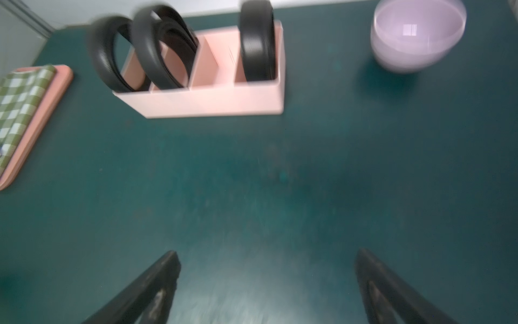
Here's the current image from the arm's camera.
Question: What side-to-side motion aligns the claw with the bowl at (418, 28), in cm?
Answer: Right by 26.4cm.

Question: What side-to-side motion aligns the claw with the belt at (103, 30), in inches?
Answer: Left by 9.5in.

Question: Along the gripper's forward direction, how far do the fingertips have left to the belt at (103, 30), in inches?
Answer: Approx. 10.3in.

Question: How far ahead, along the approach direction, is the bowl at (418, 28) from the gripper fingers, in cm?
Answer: Approx. 30.6cm.

